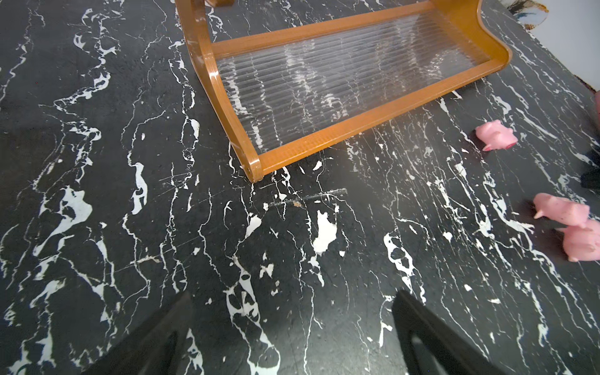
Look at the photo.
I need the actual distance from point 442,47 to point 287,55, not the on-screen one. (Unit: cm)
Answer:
approx. 30.5 cm
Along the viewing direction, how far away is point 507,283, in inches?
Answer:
approx. 9.1 in
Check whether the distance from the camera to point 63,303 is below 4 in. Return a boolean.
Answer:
false
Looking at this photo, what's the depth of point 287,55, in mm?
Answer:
approx. 313 mm
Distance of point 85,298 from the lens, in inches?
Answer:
approx. 6.5 in
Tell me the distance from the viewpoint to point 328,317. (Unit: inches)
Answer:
approx. 7.4 in
